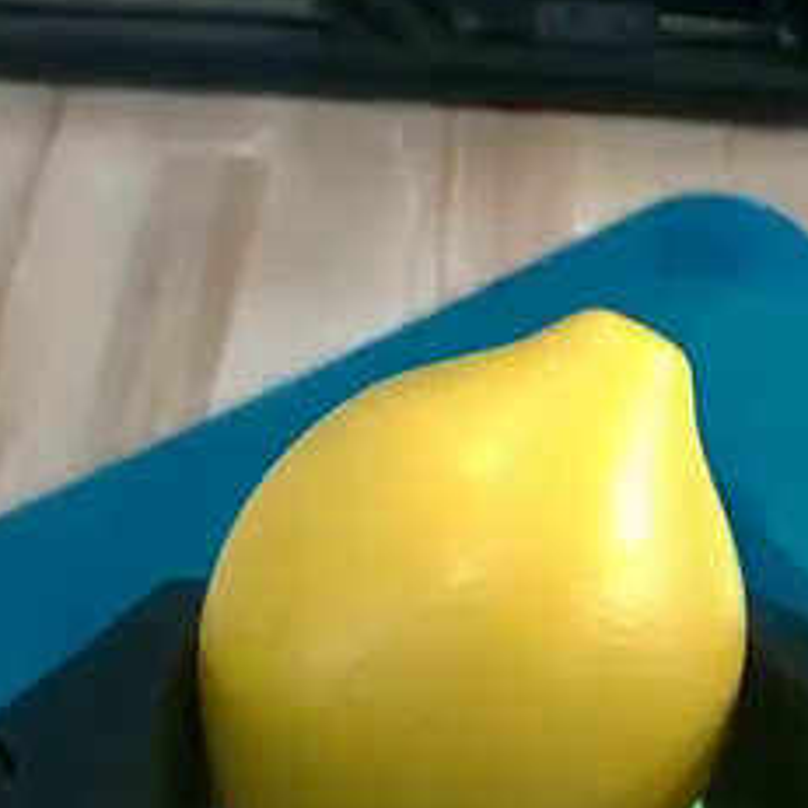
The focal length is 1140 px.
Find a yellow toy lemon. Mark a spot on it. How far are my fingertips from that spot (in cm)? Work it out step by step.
Where the fingertips would meet: pixel (477, 628), depth ≈ 10.9 cm
Yellow toy lemon: pixel (470, 662), depth ≈ 8.0 cm
Forward = object depth − fingertip depth = 8.0 − 10.9 = -2.9 cm
Right of the fingertips ≈ -0.3 cm
Down from the fingertips ≈ -0.2 cm
Straight-line distance = √(forward² + right² + down²) = √((-2.9)² + (-0.3)² + (-0.2)²) = 2.9 cm
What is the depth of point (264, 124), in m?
0.342
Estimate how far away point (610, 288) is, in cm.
22.6
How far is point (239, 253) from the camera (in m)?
0.310
